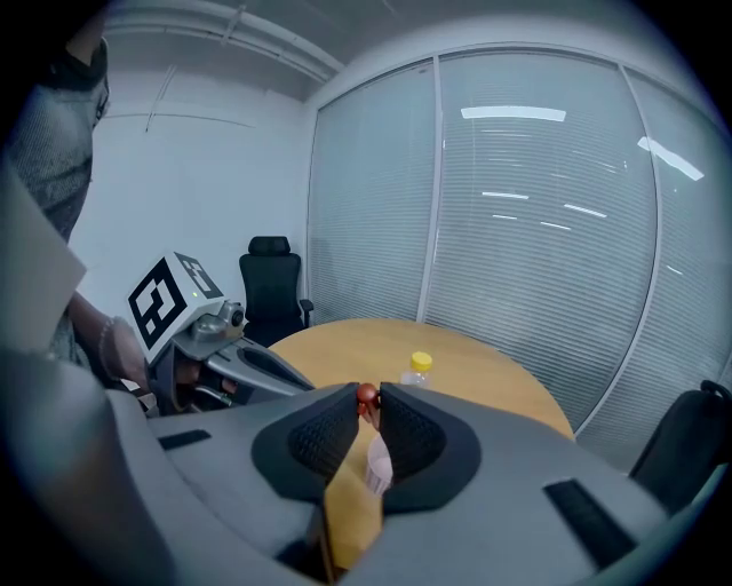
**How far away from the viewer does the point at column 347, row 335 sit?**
~72.0 centimetres.

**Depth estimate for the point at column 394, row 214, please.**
~93.2 centimetres.

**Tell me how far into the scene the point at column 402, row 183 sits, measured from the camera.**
~85.9 centimetres.

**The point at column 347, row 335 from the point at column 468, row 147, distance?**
~105.8 centimetres.

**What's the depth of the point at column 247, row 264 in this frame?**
~126.9 centimetres.

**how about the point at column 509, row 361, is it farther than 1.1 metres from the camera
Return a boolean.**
False

